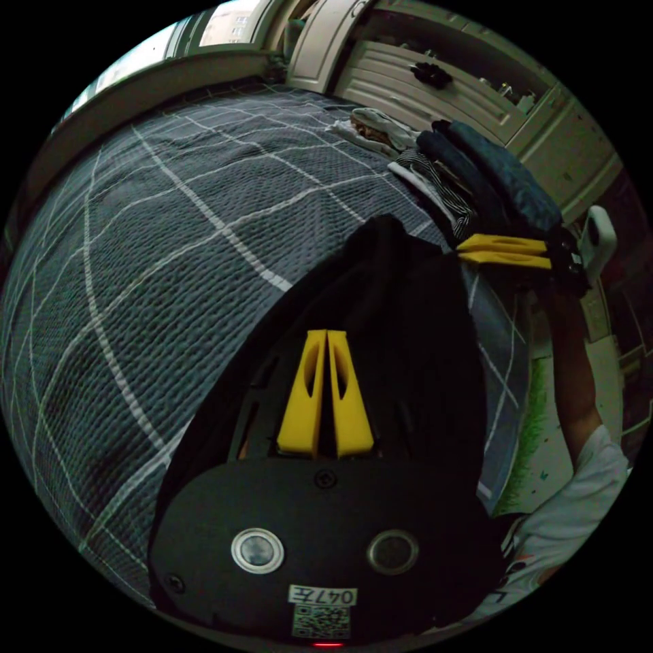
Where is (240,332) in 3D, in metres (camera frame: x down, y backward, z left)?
(0.000, -0.198, 0.096)

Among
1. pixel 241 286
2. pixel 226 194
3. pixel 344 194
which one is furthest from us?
pixel 344 194

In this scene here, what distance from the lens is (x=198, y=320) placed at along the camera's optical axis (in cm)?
18.9

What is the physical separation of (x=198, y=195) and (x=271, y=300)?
0.873 ft

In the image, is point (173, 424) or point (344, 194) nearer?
point (173, 424)

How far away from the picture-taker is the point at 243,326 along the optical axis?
201 millimetres

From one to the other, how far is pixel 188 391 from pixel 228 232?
21.9cm

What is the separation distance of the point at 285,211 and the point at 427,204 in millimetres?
384

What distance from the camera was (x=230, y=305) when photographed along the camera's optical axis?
0.676ft

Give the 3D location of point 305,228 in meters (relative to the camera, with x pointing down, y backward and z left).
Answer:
(-0.163, -0.277, 0.037)

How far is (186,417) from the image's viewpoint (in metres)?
0.153

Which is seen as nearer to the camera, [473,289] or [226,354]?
[226,354]

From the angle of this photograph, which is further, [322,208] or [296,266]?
[322,208]

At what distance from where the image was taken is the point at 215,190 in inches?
10.12

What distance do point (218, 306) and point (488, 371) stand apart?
1.572 ft

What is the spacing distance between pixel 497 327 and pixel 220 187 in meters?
0.676

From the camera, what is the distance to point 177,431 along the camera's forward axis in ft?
0.474

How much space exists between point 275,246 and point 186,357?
0.185 m

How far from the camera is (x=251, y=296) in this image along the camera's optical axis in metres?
0.216

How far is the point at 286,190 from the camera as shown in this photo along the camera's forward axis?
299mm

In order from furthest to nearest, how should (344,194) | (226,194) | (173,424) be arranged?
1. (344,194)
2. (226,194)
3. (173,424)

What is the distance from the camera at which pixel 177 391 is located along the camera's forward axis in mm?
159

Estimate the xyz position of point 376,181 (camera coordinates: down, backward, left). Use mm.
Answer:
(-386, -397, -123)
